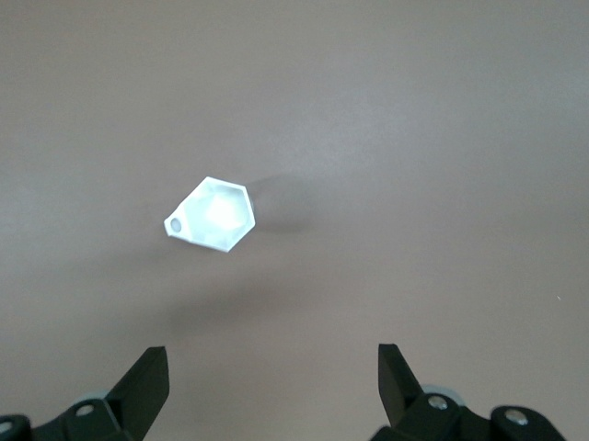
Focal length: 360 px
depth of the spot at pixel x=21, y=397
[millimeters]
531 mm
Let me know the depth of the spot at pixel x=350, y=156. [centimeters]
49.8 cm
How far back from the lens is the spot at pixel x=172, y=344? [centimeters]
52.5 cm
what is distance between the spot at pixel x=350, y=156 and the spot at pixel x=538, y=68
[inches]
11.3 in
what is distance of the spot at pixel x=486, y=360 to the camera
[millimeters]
534 mm
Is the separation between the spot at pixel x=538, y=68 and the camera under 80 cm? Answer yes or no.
yes
